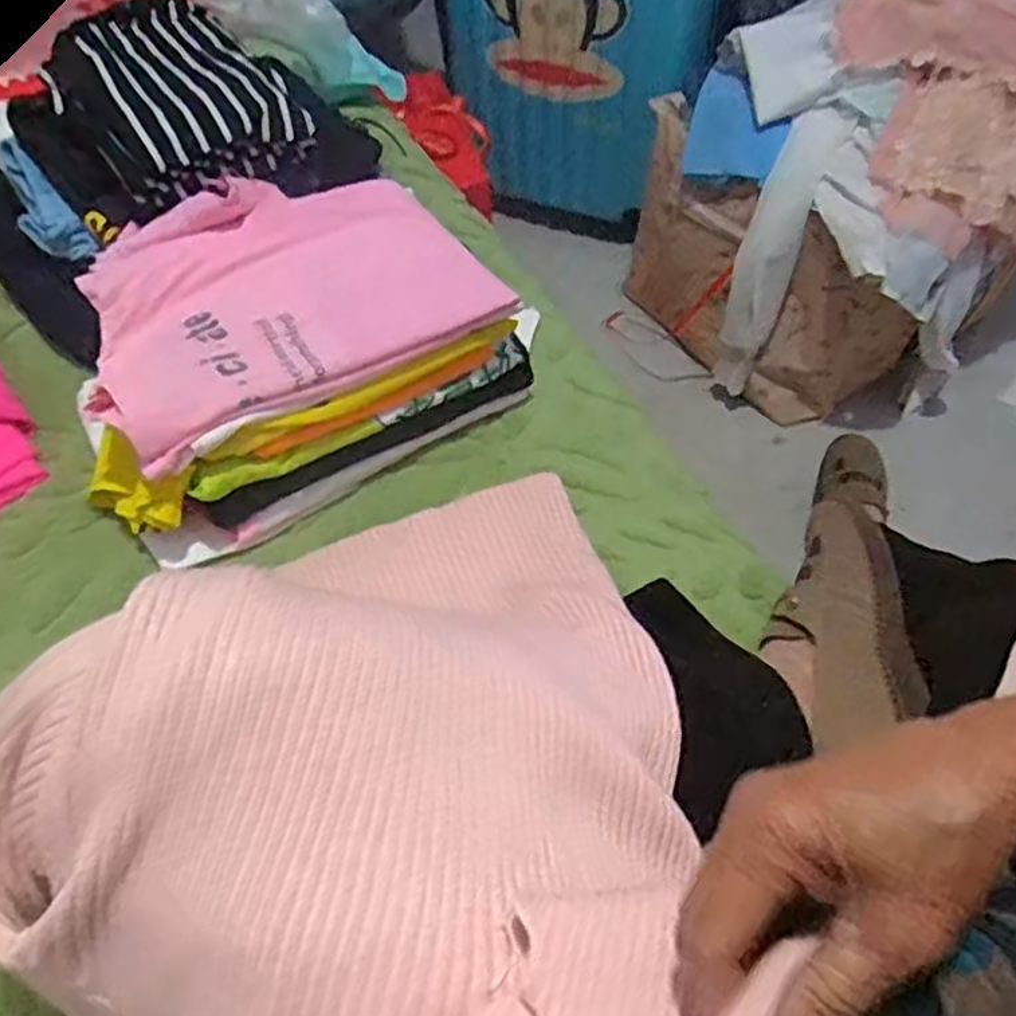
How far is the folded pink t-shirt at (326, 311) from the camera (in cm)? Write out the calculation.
Opposite edges: (92, 415), (459, 243)
True size: about 28.9 cm
Apparent size = sqrt((459 - 92)^2 + (415 - 243)^2) = 405 px
Focal length: about 830 px
Depth = focal length * true size / apparent size = 830 * 28.9 / 405 = 59.2 cm
